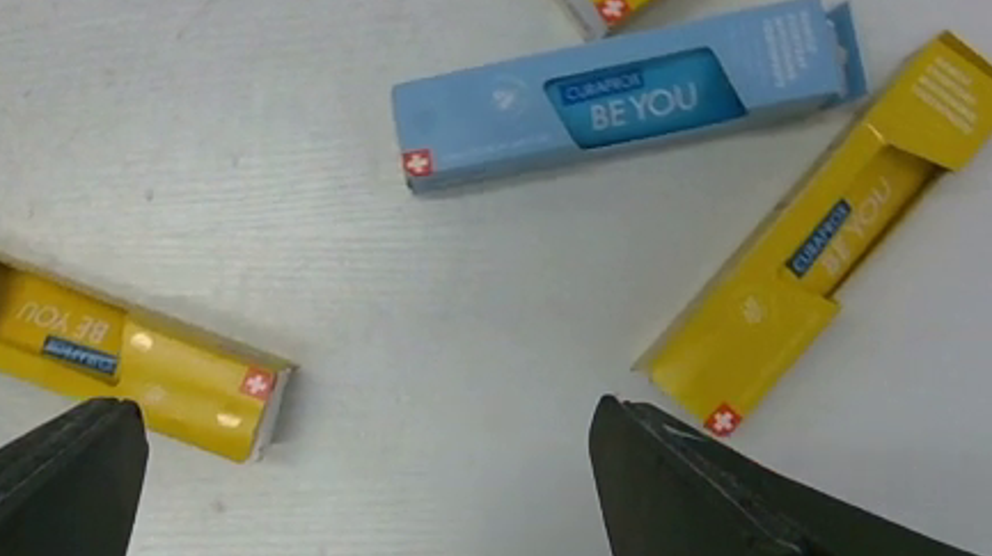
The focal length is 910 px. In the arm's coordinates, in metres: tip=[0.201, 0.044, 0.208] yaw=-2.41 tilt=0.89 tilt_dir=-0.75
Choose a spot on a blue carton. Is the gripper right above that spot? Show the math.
Blue carton: at (773, 62)
Spot straight below the gripper: (412, 338)
Gap right in the image ≈ 0.129 m
Gap up in the image ≈ 0.100 m
Image right, in the arm's axes = (cos(yaw), sin(yaw)) = (cos(-2.41), sin(-2.41)) = (-0.744, -0.668)
Image up, in the arm's axes = (-sin(yaw), cos(yaw)) = (0.668, -0.744)
Move = gap right × image right + gap up × image up = 0.129 × (-0.744, -0.668) + 0.100 × (0.668, -0.744) = (-0.029, -0.161) m
Target = tip + move = (0.201, 0.044) + (-0.029, -0.161) = (0.172, -0.117) m
Length of the move = √((-0.029)² + (-0.161)²) = 0.164 m
Lined up (within 0.02 m)? 0.164 ≥ 0.02, so no
